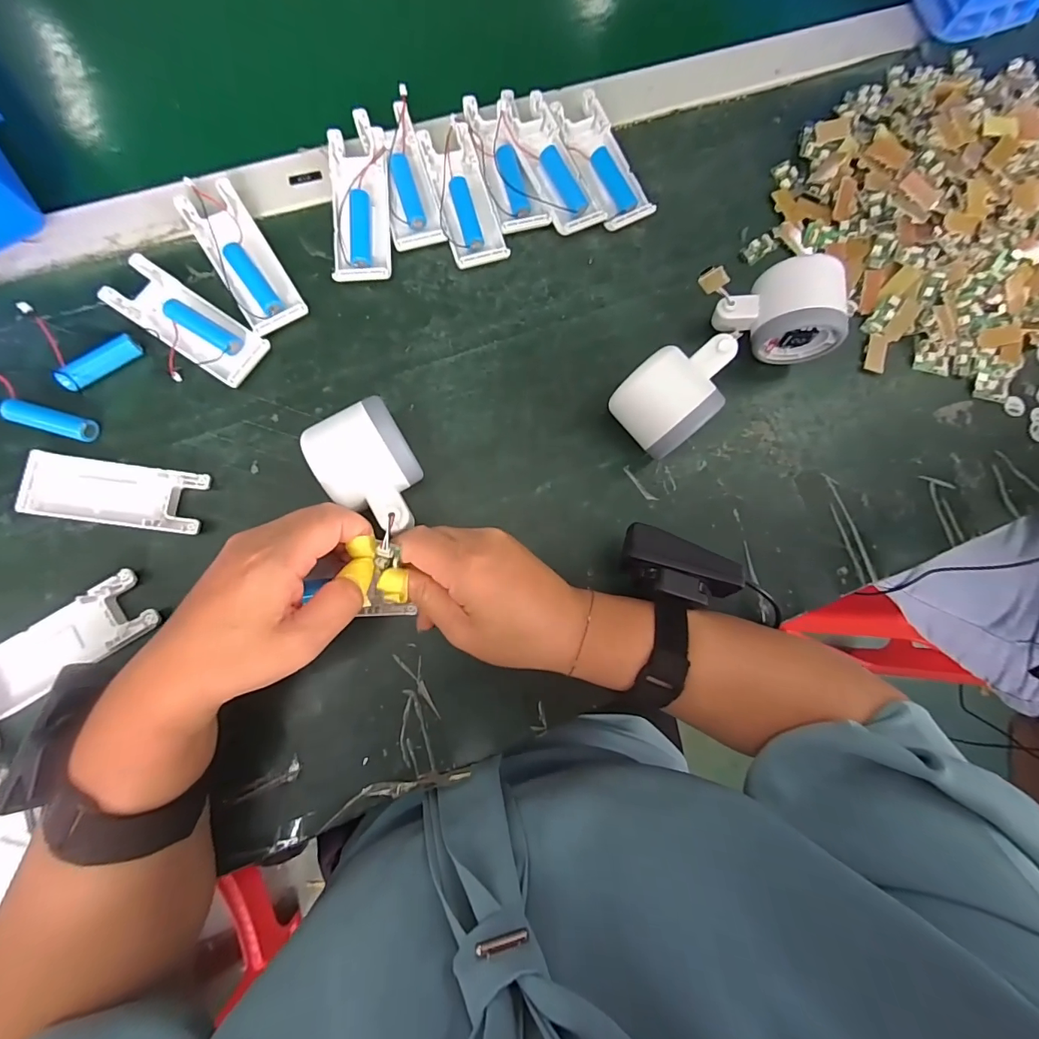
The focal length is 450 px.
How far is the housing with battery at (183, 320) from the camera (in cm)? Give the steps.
Edges: (104, 286), (243, 382)
True size: about 11.3 cm
Size in pixels = sqrt((243 - 104)^2 + (382 - 286)^2) = 169 px
Distance = focal length * true size / size in pixels = 450 * 11.3 / 169 = 30.1 cm
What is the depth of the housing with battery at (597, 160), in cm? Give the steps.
Edges: (583, 91), (644, 218)
True size: about 11.0 cm
Size in pixels = sqrt((644 - 583)^2 + (218 - 91)^2) = 141 px
Distance = focal length * true size / size in pixels = 450 * 11.0 / 141 = 35.1 cm
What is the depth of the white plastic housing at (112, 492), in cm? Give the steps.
Edges: (16, 494), (200, 521)
True size: about 11.8 cm
Size in pixels = sqrt((200 - 16)^2 + (521 - 494)^2) = 186 px
Distance = focal length * true size / size in pixels = 450 * 11.8 / 186 = 28.5 cm
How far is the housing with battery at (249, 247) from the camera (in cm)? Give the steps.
Edges: (187, 178), (281, 328)
True size: about 12.1 cm
Size in pixels = sqrt((281 - 187)^2 + (328 - 178)^2) = 177 px
Distance = focal length * true size / size in pixels = 450 * 12.1 / 177 = 30.8 cm
